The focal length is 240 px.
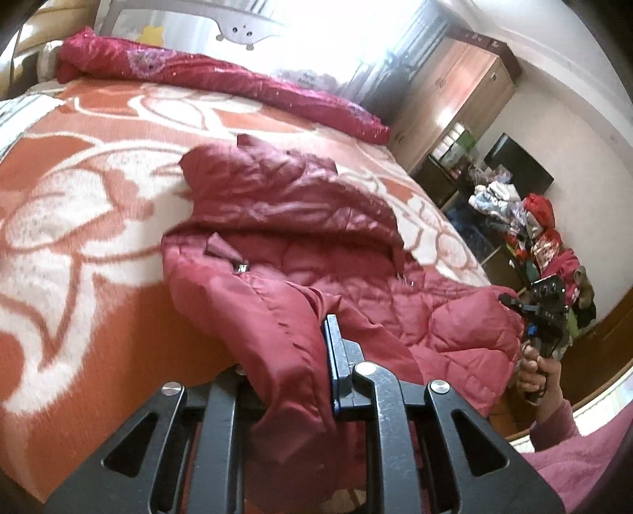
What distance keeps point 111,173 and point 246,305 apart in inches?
16.85

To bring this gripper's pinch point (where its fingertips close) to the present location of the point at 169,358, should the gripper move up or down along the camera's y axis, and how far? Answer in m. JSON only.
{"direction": "down", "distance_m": 0.066}

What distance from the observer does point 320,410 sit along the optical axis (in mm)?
68

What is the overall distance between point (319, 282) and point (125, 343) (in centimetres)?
24.5

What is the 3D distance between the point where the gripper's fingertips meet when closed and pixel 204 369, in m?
0.15

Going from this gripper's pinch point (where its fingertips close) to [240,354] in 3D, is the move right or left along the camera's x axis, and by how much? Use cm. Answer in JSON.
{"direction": "left", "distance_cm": 2.2}

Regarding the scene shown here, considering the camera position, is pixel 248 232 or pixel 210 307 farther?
pixel 248 232

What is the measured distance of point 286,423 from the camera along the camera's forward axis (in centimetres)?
6.3

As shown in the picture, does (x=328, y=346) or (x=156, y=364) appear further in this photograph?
(x=156, y=364)

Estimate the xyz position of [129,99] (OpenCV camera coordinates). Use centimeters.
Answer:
(-54.9, -49.8, 48.9)

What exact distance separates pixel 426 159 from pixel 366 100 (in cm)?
83.3

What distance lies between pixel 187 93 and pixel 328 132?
64.5 cm

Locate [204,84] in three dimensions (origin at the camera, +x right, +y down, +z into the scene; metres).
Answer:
(-0.408, -0.708, 0.745)

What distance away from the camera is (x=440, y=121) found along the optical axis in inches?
70.56

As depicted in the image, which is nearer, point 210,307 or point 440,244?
point 210,307

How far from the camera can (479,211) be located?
150.8 cm

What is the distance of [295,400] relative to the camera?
0.07m

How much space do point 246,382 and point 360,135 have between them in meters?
1.35

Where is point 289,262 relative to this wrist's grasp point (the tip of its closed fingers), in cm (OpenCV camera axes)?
(-1.9, -3.0, 18.8)

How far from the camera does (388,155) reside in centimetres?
121.6

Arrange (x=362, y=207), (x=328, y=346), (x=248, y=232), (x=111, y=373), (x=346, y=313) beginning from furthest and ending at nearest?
(x=362, y=207) > (x=248, y=232) > (x=111, y=373) > (x=346, y=313) > (x=328, y=346)

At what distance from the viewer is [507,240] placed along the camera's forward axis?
1.29 meters

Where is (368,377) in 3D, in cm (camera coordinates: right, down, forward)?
(2.1, 4.0, 7.2)

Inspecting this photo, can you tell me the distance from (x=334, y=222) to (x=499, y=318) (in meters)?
0.30

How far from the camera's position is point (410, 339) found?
12.69 inches

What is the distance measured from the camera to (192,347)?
224mm

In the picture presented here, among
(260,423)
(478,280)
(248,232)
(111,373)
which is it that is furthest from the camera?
(478,280)
